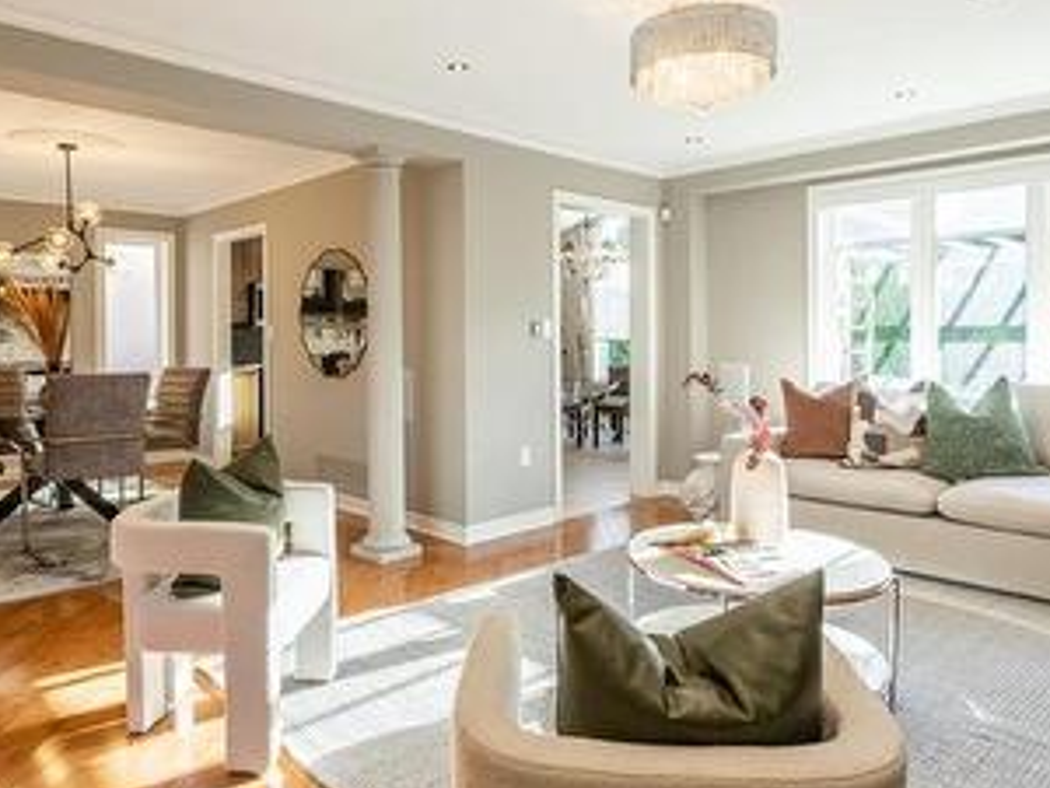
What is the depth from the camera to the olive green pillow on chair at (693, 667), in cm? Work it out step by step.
Edge pixels: (557, 660), (822, 659)
Actual span parallel to the image plane: about 36.3 cm
Span in the image = sqrt((822 - 557)^2 + (660 - 659)^2) = 265 px
Focal length: about 780 px
Depth = focal length * actual span / span in the image = 780 * 36.3 / 265 = 106.8 cm
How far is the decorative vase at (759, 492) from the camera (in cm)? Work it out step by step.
Edge pixels: (761, 453), (760, 544)
Actual span parallel to the image plane: about 31.3 cm
Span in the image = sqrt((761 - 760)^2 + (544 - 453)^2) = 91 px
Depth = focal length * actual span / span in the image = 780 * 31.3 / 91 = 268.3 cm
